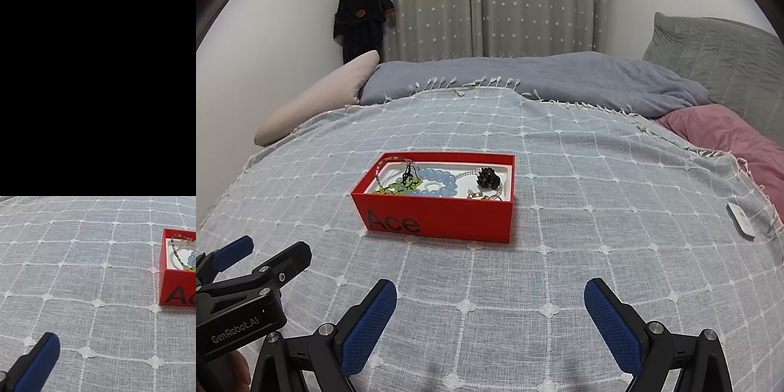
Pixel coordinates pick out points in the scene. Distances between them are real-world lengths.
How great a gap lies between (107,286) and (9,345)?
0.154 m

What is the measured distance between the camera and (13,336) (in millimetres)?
228

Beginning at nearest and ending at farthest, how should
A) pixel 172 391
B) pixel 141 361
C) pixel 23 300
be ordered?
1. pixel 172 391
2. pixel 141 361
3. pixel 23 300

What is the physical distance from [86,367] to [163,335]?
0.299ft

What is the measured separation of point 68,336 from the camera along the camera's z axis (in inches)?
8.70

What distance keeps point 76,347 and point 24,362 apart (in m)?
0.133

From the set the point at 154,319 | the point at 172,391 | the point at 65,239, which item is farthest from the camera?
the point at 65,239

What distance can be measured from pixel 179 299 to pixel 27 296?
8.15 inches

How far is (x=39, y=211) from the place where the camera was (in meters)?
0.478

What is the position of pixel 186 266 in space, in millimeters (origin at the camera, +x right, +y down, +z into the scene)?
(107, -33, 218)

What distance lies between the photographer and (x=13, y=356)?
0.209 m

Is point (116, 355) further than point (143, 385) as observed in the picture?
Yes

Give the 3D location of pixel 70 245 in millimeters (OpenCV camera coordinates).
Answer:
(-51, -87, 348)

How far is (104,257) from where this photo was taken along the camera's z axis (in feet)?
1.018

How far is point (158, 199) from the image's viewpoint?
46.3cm

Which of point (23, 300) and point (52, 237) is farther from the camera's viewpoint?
point (52, 237)

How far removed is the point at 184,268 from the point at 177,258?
0.018 meters

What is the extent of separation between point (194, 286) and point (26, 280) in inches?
9.51

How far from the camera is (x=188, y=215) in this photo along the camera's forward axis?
1.288 feet

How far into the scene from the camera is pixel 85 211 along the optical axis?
0.442m

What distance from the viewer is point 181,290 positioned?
0.209m

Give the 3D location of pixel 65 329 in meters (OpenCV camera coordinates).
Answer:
(-0.039, 0.042, 0.228)
